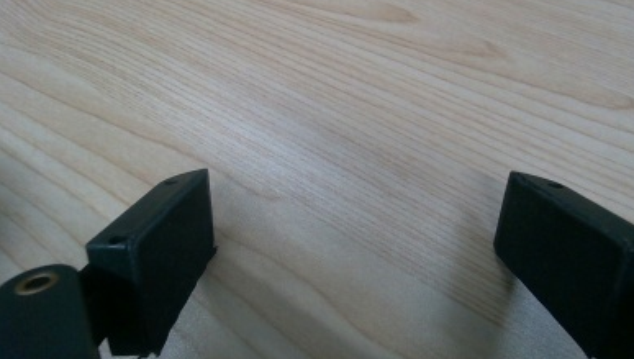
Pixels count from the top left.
Input: nearer the camera? the point at x=269, y=95 or the point at x=135, y=217
Output: point at x=135, y=217
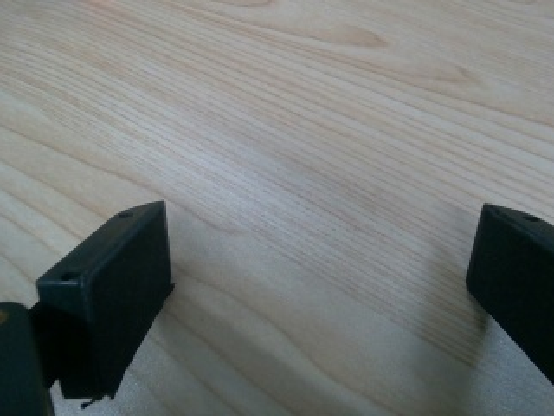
Input: nearer the camera? the point at x=194, y=342 or the point at x=348, y=18
Output: point at x=194, y=342
